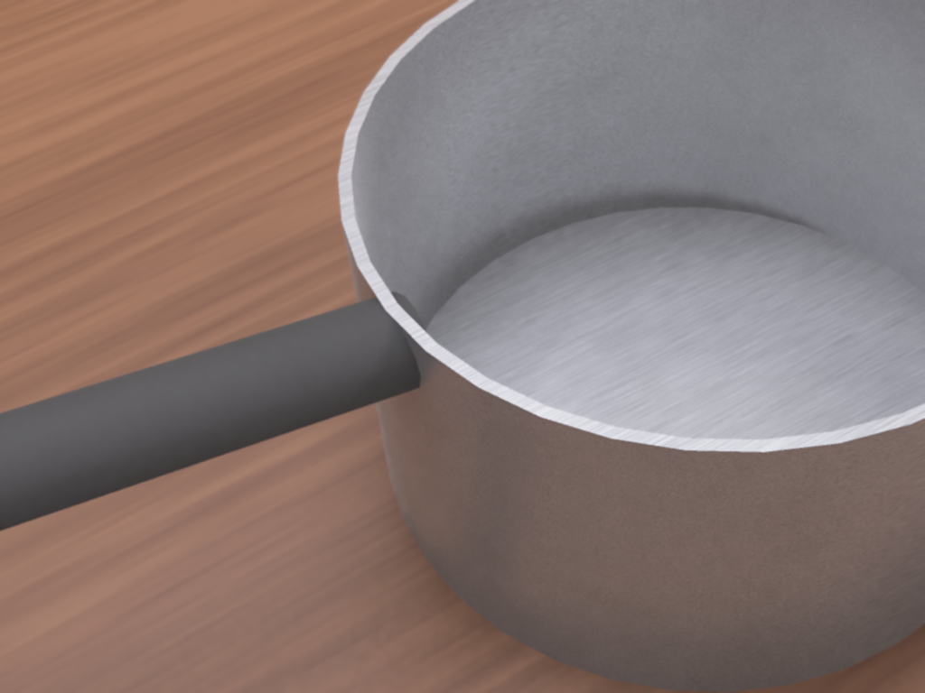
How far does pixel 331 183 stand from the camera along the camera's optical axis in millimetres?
519

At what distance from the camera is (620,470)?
33.3cm

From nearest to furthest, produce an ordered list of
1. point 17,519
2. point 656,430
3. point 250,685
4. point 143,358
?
point 17,519 → point 250,685 → point 656,430 → point 143,358

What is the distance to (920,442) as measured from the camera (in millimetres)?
331

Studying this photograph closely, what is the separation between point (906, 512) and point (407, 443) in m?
0.112

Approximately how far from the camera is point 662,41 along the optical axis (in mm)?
454

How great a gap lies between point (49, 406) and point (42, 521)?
0.126m

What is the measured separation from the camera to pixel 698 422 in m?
0.443

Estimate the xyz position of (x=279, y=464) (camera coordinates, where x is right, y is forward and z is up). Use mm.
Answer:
(-49, 446, -32)

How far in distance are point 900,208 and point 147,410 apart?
0.765ft

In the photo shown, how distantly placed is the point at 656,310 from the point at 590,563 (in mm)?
125

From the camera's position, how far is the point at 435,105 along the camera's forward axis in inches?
16.92

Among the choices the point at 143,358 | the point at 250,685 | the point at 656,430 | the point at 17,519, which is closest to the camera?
the point at 17,519

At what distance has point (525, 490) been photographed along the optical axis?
0.353m

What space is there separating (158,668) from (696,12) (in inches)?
8.68

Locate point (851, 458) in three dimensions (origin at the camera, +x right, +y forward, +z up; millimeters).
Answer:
(76, 327, -22)

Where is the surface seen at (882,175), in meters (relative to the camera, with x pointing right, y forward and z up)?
(0.115, 0.459, 0.047)

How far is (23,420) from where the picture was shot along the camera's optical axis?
317 mm

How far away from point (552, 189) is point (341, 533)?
4.79 inches

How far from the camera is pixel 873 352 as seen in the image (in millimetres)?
456

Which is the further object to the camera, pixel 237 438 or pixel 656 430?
pixel 656 430
